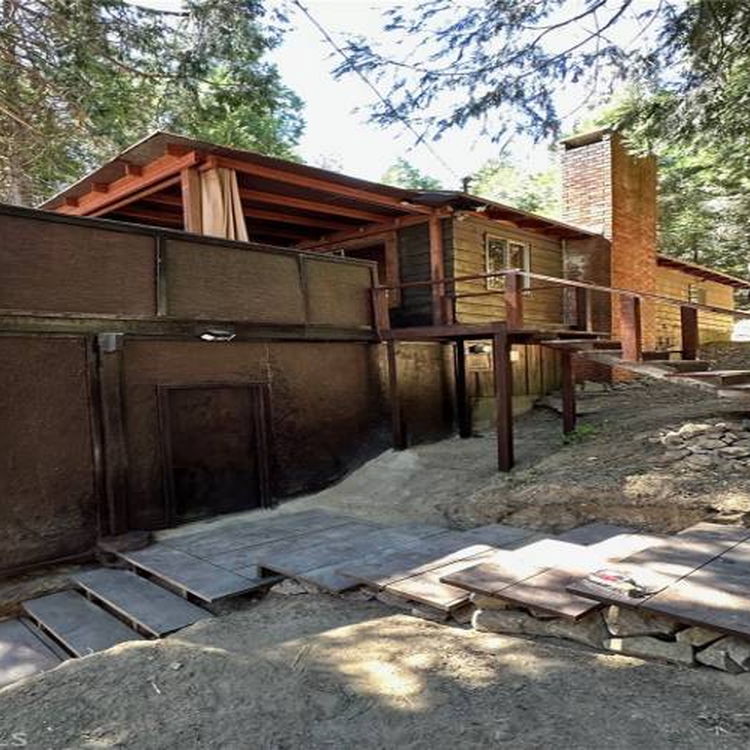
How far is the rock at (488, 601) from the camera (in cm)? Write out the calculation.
Opposite edges: (470, 598), (511, 605)
Real size ≈ 28.1 cm
Size in pixels = √((511 - 470)² + (605 - 598)²) = 42 px
Focal length ≈ 570 px
Depth = focal length × real size / size in pixels = 570 × 28.1 / 42 = 381.4 cm
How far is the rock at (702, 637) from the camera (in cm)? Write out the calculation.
Opposite edges: (674, 637), (723, 634)
Real size ≈ 25.5 cm
Size in pixels = √((723 - 674)² + (637 - 634)²) = 49 px
Depth = focal length × real size / size in pixels = 570 × 25.5 / 49 = 296.6 cm
